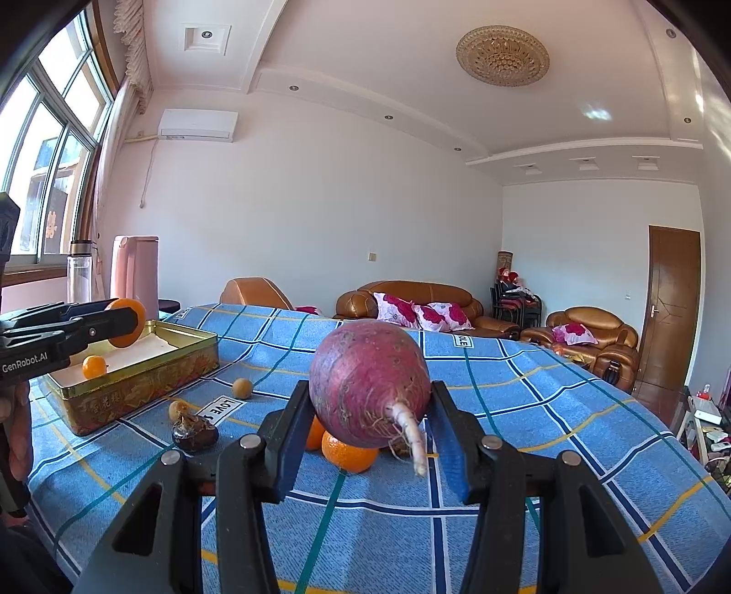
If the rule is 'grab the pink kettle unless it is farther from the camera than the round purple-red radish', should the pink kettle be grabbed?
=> no
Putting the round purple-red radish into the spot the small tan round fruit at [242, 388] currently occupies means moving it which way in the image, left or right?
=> left
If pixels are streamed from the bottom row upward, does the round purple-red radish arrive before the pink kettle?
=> yes
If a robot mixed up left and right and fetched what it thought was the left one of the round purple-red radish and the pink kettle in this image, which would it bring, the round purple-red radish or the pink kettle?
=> the round purple-red radish
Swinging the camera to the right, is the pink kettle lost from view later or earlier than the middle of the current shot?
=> earlier
